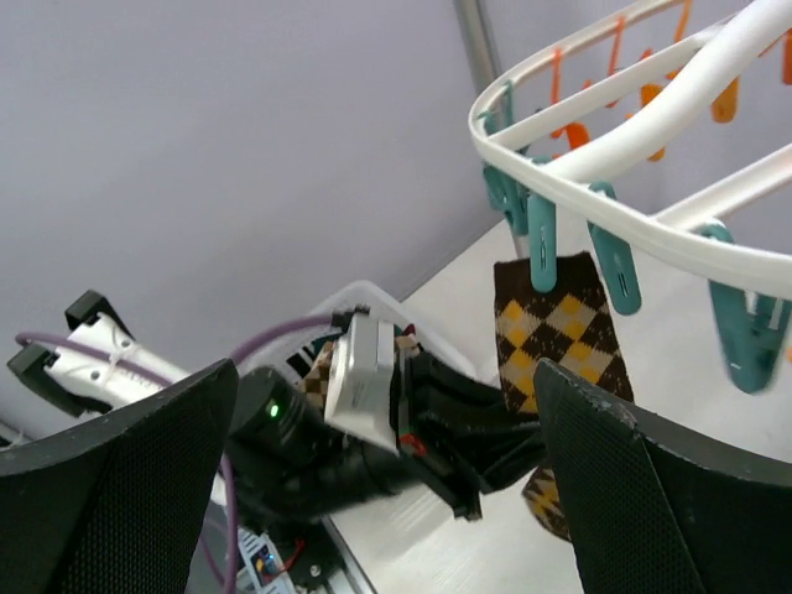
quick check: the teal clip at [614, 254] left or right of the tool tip right
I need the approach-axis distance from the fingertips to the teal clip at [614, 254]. 101 mm
